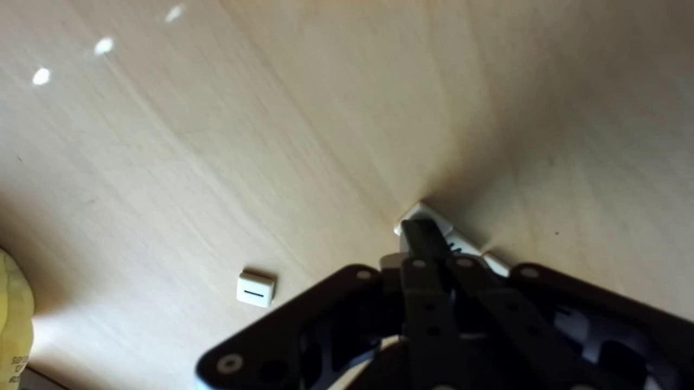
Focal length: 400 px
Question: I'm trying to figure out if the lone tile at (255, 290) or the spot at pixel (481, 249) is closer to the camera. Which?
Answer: the spot at pixel (481, 249)

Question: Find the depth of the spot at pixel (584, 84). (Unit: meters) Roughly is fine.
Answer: 0.13 meters

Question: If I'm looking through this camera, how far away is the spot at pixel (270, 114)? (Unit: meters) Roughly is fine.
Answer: 0.16 meters

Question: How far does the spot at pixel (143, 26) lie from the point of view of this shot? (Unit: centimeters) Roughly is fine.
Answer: 15 centimeters

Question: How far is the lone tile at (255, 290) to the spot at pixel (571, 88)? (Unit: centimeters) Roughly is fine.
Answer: 17 centimeters

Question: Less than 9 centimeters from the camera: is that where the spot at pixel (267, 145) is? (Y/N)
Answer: N

